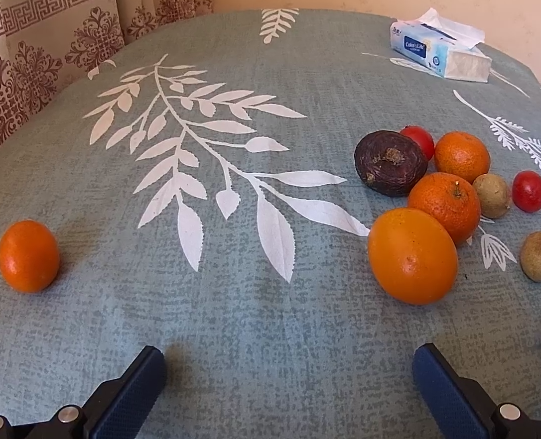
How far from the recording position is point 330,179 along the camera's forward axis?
177mm

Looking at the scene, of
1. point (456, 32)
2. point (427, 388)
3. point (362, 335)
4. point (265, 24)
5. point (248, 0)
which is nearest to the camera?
point (427, 388)

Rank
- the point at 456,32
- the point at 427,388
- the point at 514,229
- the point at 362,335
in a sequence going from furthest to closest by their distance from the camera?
the point at 456,32 → the point at 514,229 → the point at 362,335 → the point at 427,388

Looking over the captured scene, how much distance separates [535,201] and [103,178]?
293mm

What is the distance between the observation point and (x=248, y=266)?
136 millimetres

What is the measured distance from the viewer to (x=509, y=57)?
41.3 cm

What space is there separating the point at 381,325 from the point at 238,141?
0.498 ft

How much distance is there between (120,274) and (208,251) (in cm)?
4.6

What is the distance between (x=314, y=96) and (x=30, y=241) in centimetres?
23.6

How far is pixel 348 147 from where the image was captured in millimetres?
201

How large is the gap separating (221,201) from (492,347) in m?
0.15

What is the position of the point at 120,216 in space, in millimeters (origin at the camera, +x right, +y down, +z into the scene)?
(-87, -4, 164)

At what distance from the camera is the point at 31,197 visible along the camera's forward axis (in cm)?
17.6

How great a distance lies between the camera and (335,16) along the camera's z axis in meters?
0.44

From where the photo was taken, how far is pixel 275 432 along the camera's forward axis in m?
0.09

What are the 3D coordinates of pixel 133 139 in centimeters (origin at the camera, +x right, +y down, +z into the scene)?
(-10.7, -6.6, 22.0)

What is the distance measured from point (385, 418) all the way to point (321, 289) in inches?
2.36

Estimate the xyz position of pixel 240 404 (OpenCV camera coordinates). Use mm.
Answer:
(-11, 65, 94)

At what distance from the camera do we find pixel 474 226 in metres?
0.12

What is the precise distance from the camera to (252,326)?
0.12m

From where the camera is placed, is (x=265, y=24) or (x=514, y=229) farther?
(x=265, y=24)

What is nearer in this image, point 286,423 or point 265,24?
point 286,423

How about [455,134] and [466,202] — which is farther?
[455,134]
